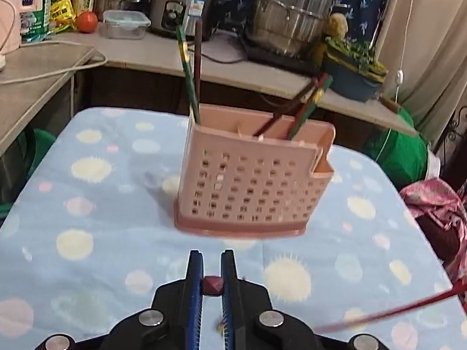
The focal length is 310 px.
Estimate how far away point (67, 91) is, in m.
0.719
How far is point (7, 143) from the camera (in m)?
0.351
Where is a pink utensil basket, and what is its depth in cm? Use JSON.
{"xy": [245, 185], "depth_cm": 34.0}
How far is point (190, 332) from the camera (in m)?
0.073
